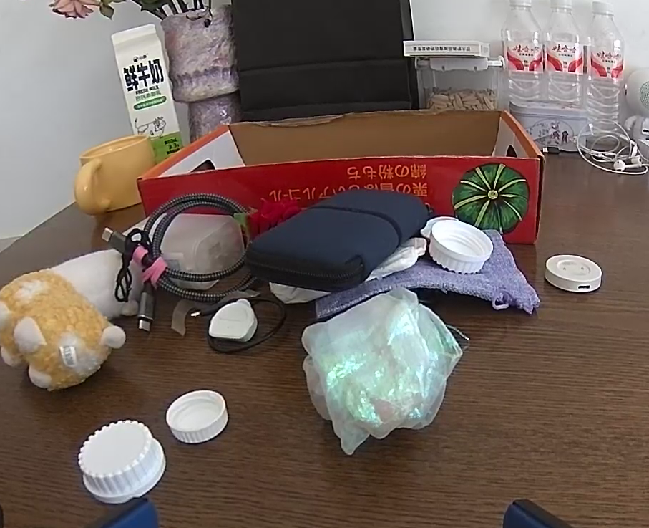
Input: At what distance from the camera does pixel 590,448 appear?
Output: around 206 mm
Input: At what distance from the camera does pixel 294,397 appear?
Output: around 262 mm
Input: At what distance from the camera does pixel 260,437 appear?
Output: around 238 mm
